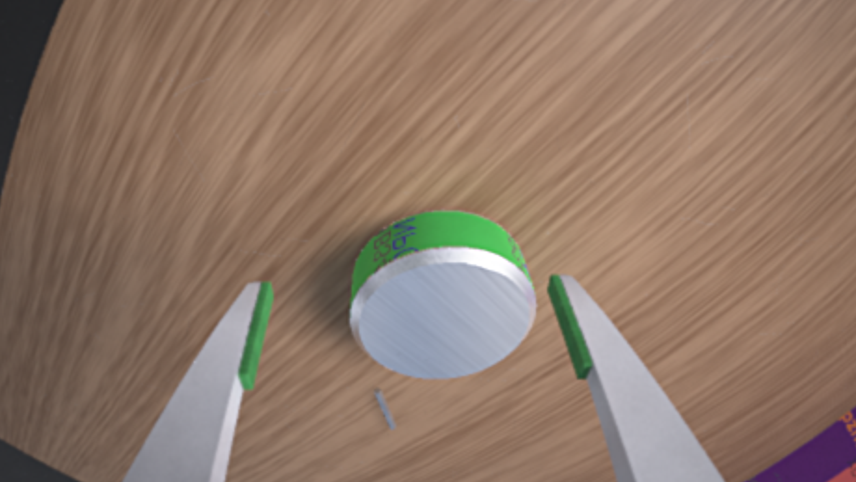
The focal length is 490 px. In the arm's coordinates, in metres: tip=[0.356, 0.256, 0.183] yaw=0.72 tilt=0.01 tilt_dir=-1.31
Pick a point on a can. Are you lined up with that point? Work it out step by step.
Can: pixel (441, 294)
Going straight down, the gripper lands at: (401, 125)
Gap right in the picture ≈ 0.015 m
Gap up in the picture ≈ -0.061 m
Picture right, in the arm's axes = (cos(yaw), sin(yaw)) = (cos(0.72), sin(0.72)) = (0.752, 0.659)
Picture up, in the arm's axes = (-sin(yaw), cos(yaw)) = (-0.659, 0.752)
Move = gap right × picture right + gap up × picture up = 0.015 × (0.752, 0.659) + (-0.061) × (-0.659, 0.752) = (0.051, -0.036) m
Goal = tip + move = (0.356, 0.256) + (0.051, -0.036) = (0.407, 0.220) m
Distance to move = √(0.051² + (-0.036)²) = 0.062 m
Lined up (within 0.02 m)? 0.062 ≥ 0.02, so no
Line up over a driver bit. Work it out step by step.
Driver bit: pixel (384, 408)
Going straight down, the gripper lands at: (401, 125)
Gap right in the picture ≈ -0.014 m
Gap up in the picture ≈ -0.193 m
Picture right, in the arm's axes = (cos(yaw), sin(yaw)) = (cos(0.72), sin(0.72)) = (0.752, 0.659)
Picture up, in the arm's axes = (-sin(yaw), cos(yaw)) = (-0.659, 0.752)
Move = gap right × picture right + gap up × picture up = -0.014 × (0.752, 0.659) + (-0.193) × (-0.659, 0.752) = (0.117, -0.154) m
Goal = tip + move = (0.356, 0.256) + (0.117, -0.154) = (0.473, 0.102) m
Distance to move = √(0.117² + (-0.154)²) = 0.193 m
Already lined up (within 0.02 m)? 0.193 ≥ 0.02, so no
